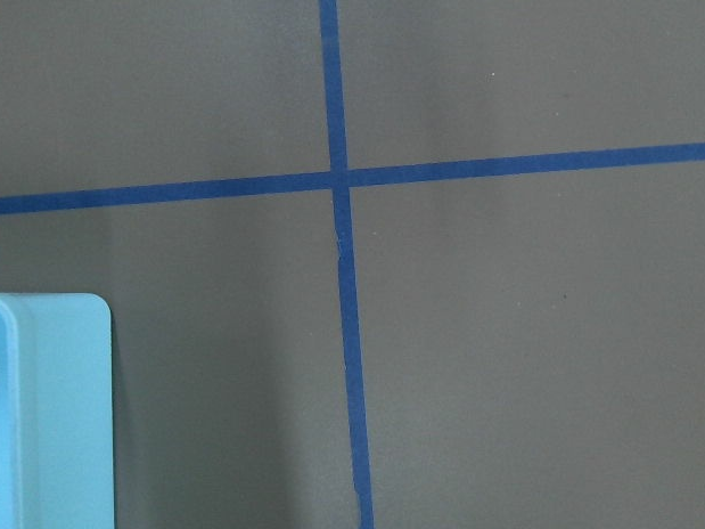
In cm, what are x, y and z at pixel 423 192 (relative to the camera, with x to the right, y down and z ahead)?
(4.2, -4.3, 31.3)

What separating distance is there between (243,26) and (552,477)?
32.6 centimetres

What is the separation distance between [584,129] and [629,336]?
0.127 metres

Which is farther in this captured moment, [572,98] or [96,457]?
[572,98]

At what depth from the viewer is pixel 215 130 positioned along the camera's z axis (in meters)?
0.310

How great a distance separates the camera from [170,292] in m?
0.312

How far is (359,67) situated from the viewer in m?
0.310

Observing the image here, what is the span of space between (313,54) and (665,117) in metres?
0.213

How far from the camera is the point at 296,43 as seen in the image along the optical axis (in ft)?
1.016

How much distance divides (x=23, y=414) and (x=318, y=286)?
0.159 metres

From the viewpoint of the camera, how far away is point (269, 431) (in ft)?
1.032

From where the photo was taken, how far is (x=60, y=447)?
9.53 inches

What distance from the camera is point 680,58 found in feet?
1.024

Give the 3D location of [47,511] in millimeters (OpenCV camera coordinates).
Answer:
(-134, 108, 228)

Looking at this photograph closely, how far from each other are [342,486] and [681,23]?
1.124 feet

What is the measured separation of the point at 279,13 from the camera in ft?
1.015

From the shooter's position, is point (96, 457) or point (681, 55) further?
point (681, 55)

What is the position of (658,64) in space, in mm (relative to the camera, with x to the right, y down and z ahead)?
(182, -119, 312)

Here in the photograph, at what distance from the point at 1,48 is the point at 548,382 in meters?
0.381

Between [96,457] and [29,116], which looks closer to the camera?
[96,457]

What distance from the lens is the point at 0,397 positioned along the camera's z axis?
305 millimetres
